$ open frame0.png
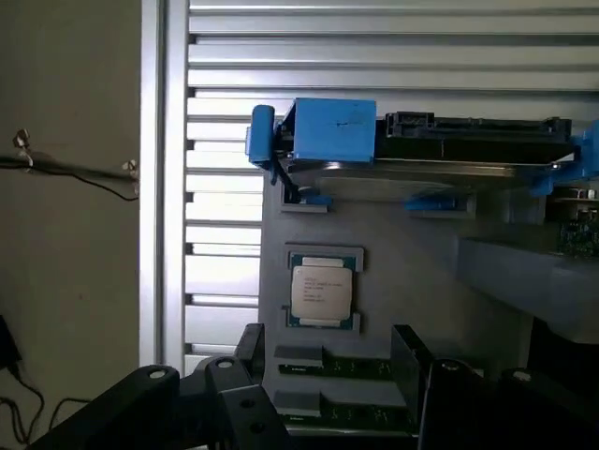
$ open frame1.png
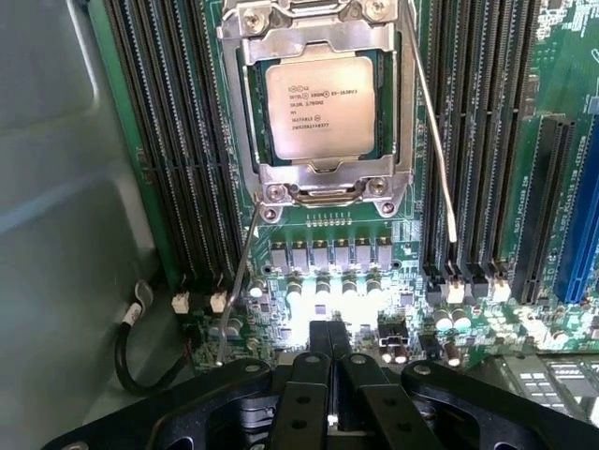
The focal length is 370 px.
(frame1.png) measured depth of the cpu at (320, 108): 15 cm
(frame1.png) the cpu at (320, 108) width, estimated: 4 cm
